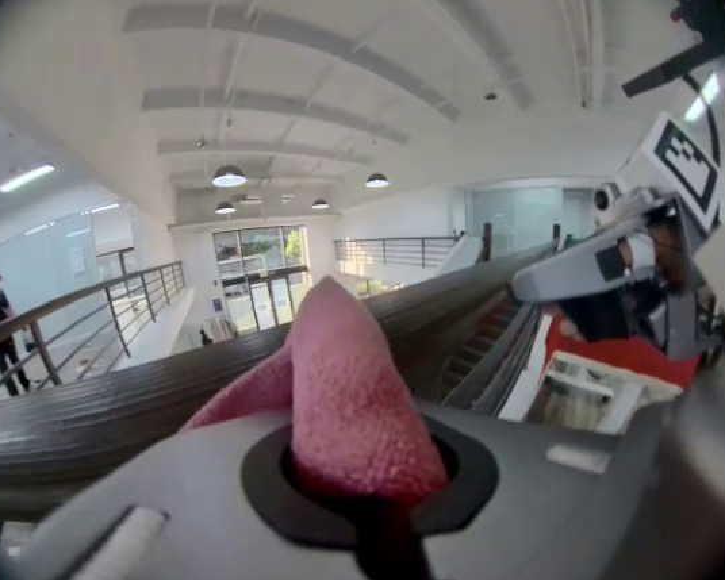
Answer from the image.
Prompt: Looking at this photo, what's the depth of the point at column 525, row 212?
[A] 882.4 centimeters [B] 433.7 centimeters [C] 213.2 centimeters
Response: B

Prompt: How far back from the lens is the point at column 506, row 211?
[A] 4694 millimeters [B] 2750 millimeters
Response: A

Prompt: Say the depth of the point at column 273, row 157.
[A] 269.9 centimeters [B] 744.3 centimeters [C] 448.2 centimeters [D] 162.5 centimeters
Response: C

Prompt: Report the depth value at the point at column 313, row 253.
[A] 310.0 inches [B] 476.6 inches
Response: A

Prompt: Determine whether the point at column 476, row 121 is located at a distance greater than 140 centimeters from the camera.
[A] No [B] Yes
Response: B

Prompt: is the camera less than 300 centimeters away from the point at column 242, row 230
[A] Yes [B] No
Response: B

